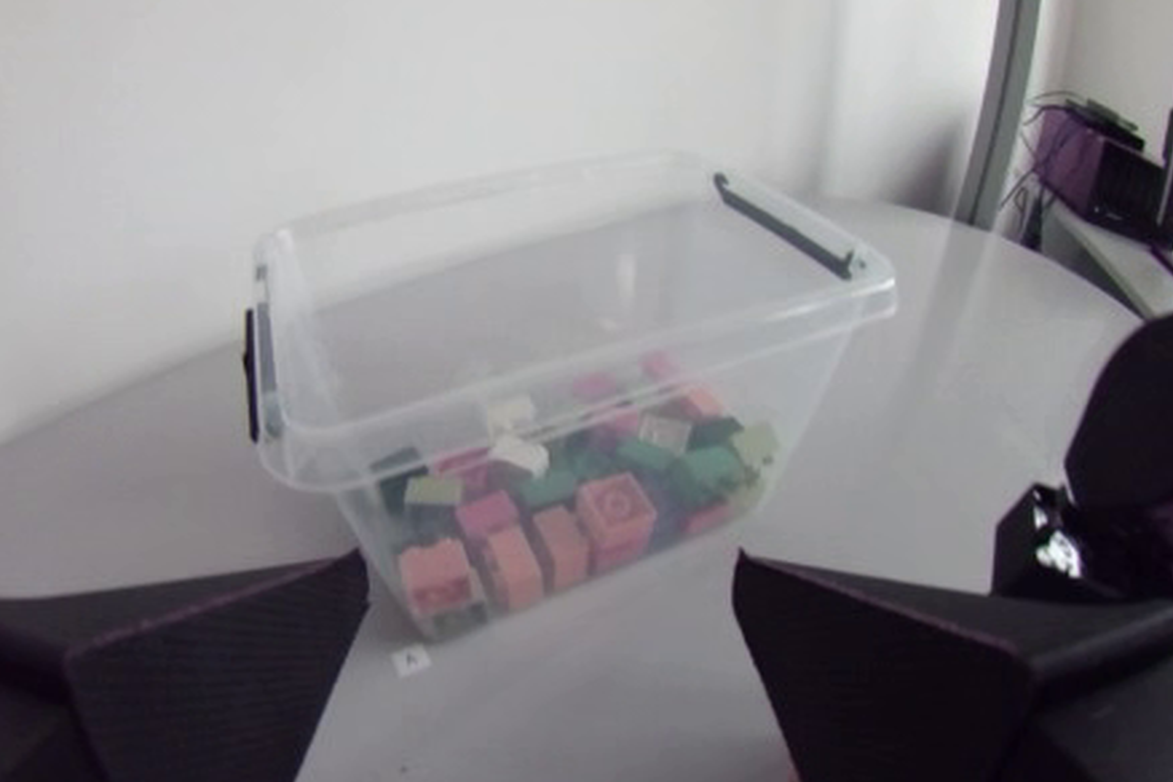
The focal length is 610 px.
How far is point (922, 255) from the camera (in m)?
0.661
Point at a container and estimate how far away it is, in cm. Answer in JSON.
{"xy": [320, 295], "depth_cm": 31.3}
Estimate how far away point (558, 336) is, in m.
0.405
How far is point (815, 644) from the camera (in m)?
0.075
